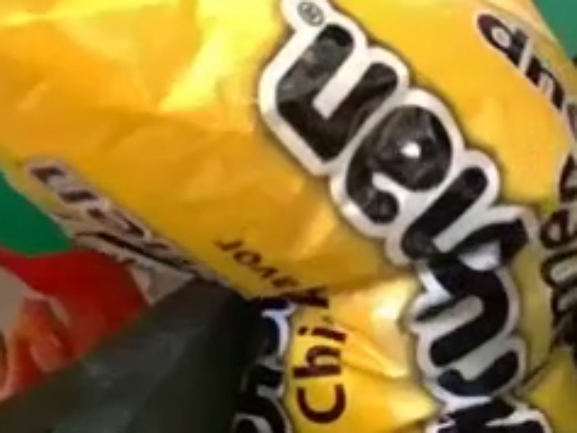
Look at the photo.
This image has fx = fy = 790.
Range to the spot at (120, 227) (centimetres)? 9.1 cm
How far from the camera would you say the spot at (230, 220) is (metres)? 0.086 m
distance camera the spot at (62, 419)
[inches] 2.6 in
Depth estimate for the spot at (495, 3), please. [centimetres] 9.1 cm
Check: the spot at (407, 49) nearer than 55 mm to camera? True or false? false
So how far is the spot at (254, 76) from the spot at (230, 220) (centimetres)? 1.6 cm
